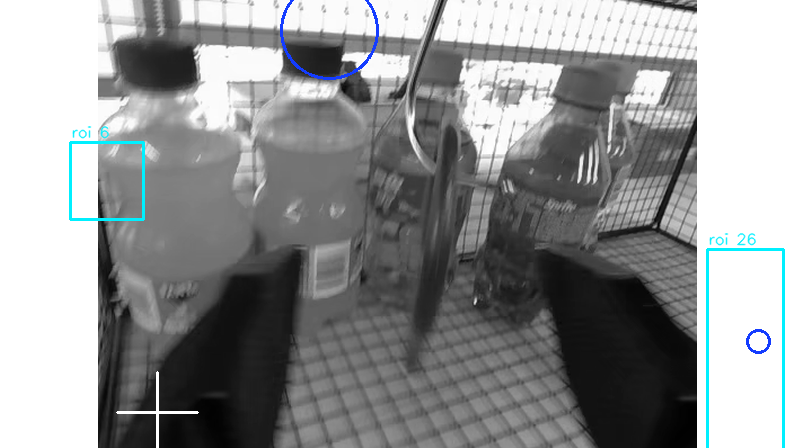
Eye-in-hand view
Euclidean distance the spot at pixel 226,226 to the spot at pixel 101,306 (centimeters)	11.7
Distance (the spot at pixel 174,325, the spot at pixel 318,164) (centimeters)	10.2
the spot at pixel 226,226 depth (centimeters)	19.4
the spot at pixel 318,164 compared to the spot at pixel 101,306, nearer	spot at pixel 318,164
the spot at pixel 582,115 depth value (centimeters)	24.9
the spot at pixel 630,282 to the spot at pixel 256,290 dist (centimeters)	6.4
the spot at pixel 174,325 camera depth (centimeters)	20.4
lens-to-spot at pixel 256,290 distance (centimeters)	7.5
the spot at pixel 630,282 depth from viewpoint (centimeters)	7.9
